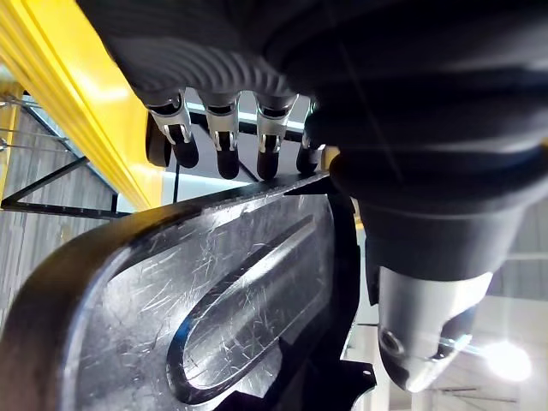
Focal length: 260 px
farther target (the spot at pixel (x=421, y=298), the spot at pixel (x=220, y=89)) ... spot at pixel (x=421, y=298)
the spot at pixel (x=128, y=74) vs the spot at pixel (x=26, y=117) closest ... spot at pixel (x=128, y=74)
the spot at pixel (x=137, y=89) vs the spot at pixel (x=408, y=128) nearer ... spot at pixel (x=408, y=128)
the spot at pixel (x=48, y=306) depth from viewpoint (inches) ... 4
real distance the spot at pixel (x=408, y=128) to the spot at pixel (x=48, y=306) (inches) ... 6
dist the spot at pixel (x=137, y=89) to the spot at pixel (x=26, y=117) (inches) ... 59
